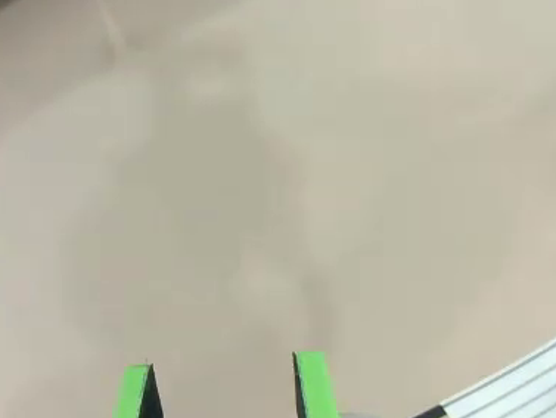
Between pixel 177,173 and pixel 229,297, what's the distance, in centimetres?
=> Approx. 8.9 cm
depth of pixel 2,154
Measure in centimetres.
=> Approx. 31.1 cm
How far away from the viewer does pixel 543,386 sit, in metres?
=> Approx. 0.569 m
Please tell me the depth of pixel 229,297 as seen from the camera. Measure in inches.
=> Approx. 13.9 in
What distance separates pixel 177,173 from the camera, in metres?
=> Approx. 0.330 m
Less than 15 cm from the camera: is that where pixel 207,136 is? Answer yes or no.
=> No
